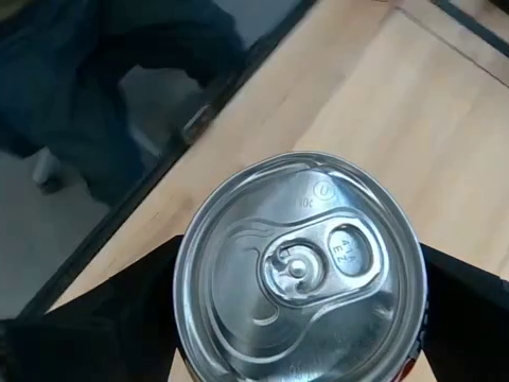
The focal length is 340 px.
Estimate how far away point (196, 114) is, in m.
0.372
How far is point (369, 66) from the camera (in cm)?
29.9
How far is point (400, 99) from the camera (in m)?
0.297
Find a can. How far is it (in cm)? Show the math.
Pixel: (299, 274)
Endpoints: (176, 267), (423, 265)
Size in the image = √((423 − 176)² + (267 − 265)²) = 247 px
True size ≈ 5.1 cm
Depth = focal length × true size ÷ size in the image = 340 × 5.1 ÷ 247 = 7.0 cm
